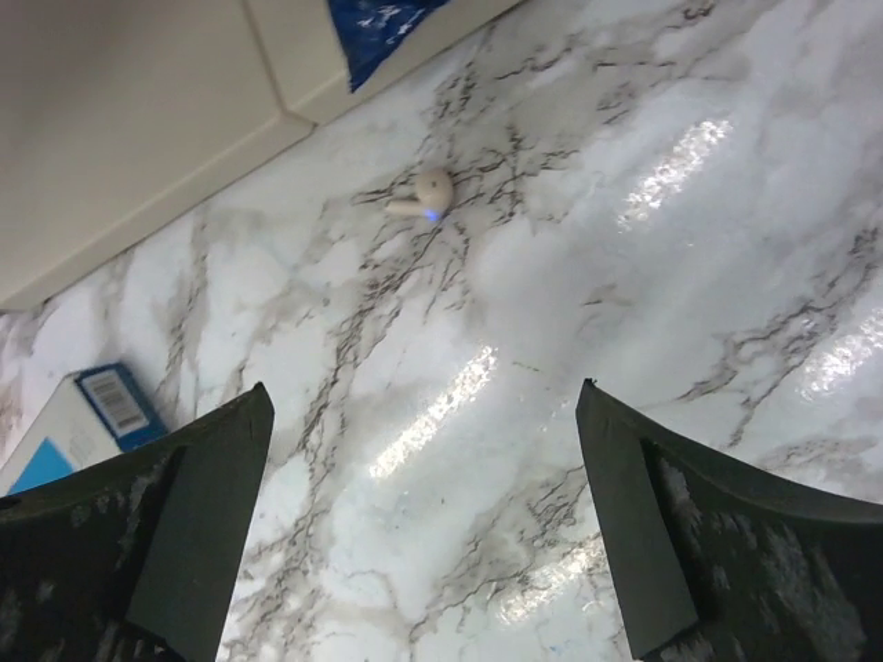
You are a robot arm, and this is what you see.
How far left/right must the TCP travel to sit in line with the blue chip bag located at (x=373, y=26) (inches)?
Best guess: 0.7 in to the left.
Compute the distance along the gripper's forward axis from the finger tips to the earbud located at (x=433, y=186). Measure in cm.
I'd say 10.2 cm.
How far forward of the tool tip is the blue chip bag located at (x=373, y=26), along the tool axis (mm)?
Approx. 122 mm.
